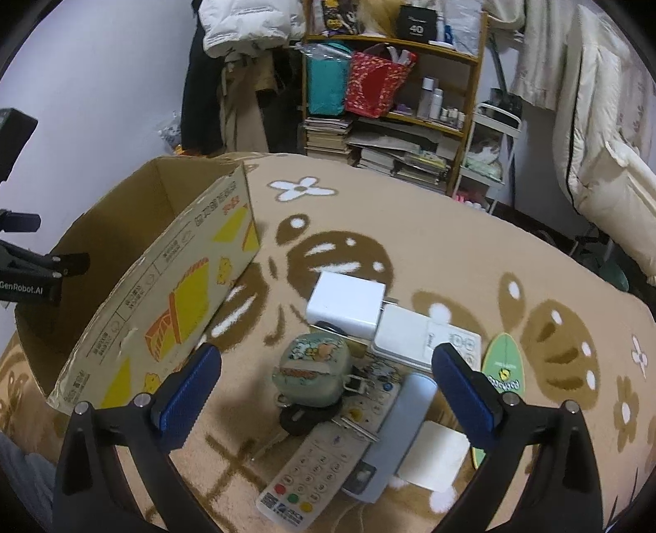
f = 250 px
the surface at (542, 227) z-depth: 1.050 metres
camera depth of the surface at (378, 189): 0.408 metres
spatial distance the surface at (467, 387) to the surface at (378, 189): 0.379 metres
